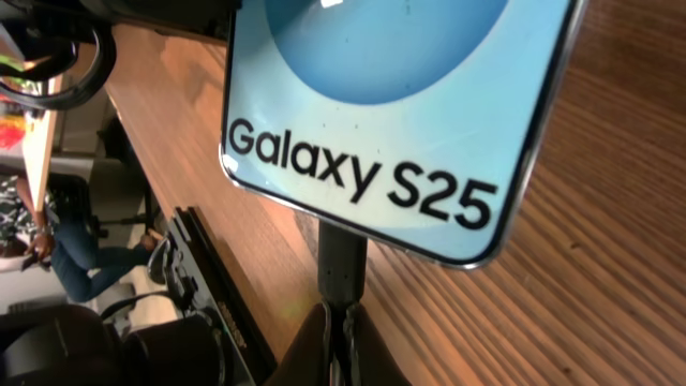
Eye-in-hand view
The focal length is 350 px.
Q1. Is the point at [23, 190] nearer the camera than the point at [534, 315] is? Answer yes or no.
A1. No.

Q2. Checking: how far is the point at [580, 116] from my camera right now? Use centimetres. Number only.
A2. 14.1

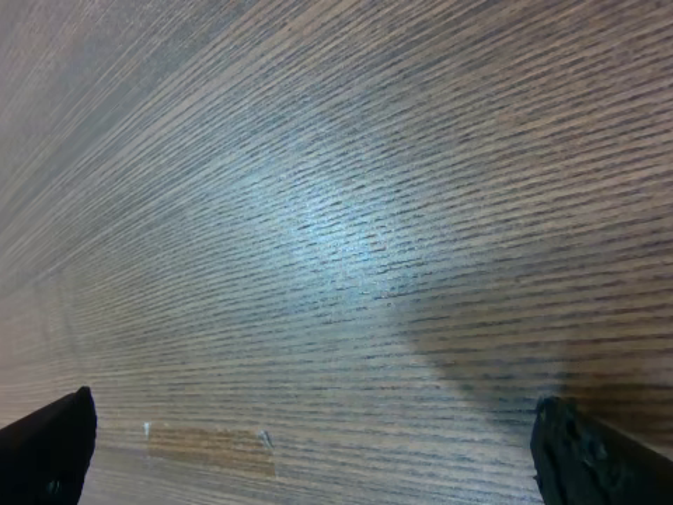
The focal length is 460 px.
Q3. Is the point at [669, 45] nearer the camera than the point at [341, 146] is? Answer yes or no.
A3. Yes.

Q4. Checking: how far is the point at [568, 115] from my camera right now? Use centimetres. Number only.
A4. 9.9

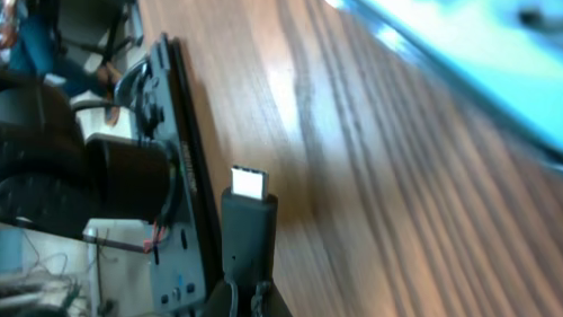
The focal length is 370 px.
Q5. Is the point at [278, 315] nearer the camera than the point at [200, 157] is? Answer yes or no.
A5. Yes.

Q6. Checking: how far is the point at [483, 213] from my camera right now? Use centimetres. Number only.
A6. 16.5

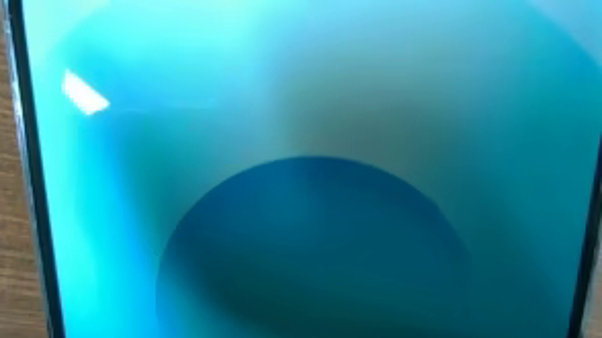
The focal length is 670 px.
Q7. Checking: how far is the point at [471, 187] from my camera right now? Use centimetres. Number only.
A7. 8.2

